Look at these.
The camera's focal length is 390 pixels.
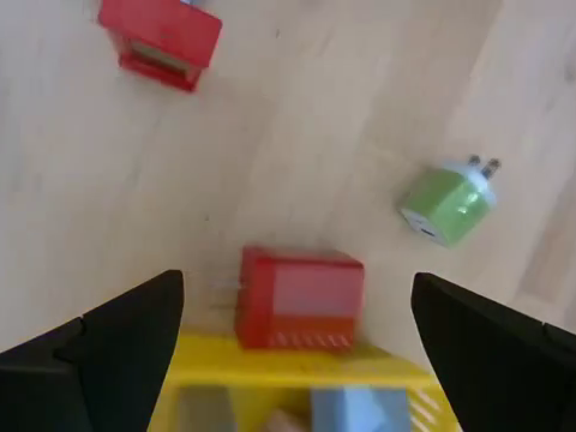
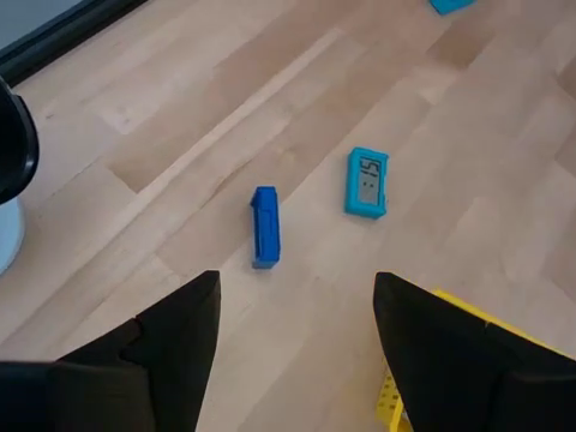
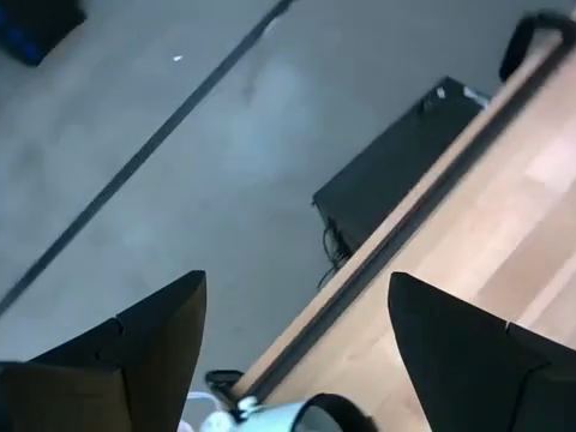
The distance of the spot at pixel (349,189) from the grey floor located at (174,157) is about 106.8 cm.
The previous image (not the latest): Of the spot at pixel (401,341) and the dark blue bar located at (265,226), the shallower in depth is the spot at pixel (401,341).
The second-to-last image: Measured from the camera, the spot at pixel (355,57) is 43.1 cm away.
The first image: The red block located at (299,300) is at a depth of 17.4 cm.
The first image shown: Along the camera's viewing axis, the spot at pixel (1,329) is 16.6 cm out.
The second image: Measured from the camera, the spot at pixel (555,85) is 49.8 cm away.
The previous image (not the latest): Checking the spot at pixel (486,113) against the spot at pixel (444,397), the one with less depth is the spot at pixel (444,397).
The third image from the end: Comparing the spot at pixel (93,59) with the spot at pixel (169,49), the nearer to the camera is the spot at pixel (169,49).
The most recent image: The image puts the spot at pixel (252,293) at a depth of 142.2 cm.
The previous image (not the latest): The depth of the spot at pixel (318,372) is 31.9 cm.
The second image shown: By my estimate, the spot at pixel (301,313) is 33.0 cm from the camera.
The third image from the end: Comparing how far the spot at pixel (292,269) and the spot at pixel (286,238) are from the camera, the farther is the spot at pixel (286,238).
